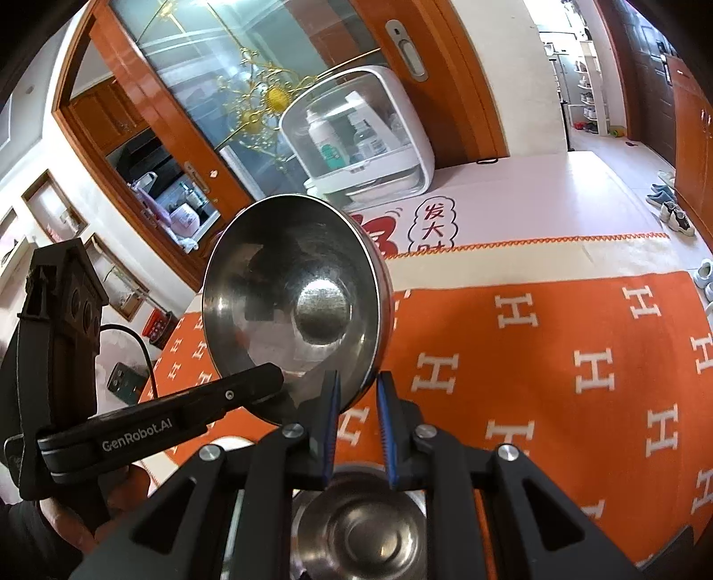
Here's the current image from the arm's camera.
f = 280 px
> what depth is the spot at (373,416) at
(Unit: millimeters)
About 277 millimeters.
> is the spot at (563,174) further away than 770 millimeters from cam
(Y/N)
N.
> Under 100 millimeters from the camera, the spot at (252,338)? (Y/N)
N.
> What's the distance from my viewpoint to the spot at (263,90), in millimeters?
About 515 millimeters.
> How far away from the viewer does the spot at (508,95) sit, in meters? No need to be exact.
About 0.37 meters.
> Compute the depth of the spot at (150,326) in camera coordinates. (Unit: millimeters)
About 1311 millimeters.
